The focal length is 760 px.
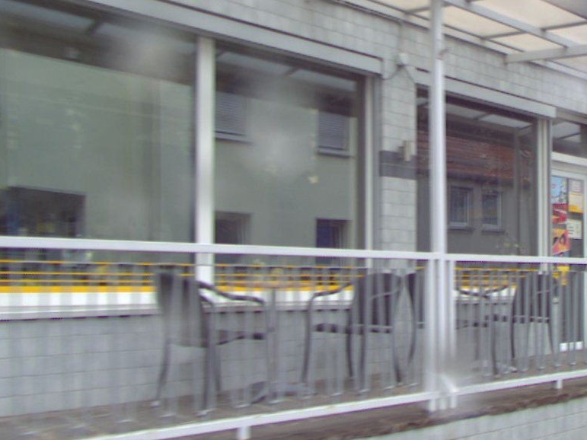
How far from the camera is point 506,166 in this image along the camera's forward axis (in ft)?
26.7

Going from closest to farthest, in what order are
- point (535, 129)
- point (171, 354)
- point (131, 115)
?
point (171, 354) < point (535, 129) < point (131, 115)

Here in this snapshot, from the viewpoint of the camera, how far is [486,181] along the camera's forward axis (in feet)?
26.6

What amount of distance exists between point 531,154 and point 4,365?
18.5 feet

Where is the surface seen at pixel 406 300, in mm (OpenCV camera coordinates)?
(672, 455, 4375)

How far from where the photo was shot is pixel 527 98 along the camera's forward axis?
293 inches

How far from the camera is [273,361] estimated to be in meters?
5.45

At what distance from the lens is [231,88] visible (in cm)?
830

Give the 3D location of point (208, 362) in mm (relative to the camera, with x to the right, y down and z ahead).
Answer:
(-561, 930, 5146)

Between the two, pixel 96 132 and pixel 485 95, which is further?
pixel 96 132

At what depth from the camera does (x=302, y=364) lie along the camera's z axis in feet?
18.2

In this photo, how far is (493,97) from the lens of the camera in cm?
704

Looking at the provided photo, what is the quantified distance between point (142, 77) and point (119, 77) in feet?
0.79

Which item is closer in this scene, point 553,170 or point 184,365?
point 184,365

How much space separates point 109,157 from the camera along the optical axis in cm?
1016

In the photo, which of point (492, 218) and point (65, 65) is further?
point (492, 218)

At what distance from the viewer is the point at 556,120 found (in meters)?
9.34

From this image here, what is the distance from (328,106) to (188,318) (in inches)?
157

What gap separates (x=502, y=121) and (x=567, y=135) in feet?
4.03

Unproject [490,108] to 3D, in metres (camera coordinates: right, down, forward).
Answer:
(2.04, -1.10, 7.69)

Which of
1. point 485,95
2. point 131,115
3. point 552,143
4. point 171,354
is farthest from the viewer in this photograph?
point 552,143

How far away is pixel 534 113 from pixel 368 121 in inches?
92.4

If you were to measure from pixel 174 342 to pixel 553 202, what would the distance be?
15.5ft
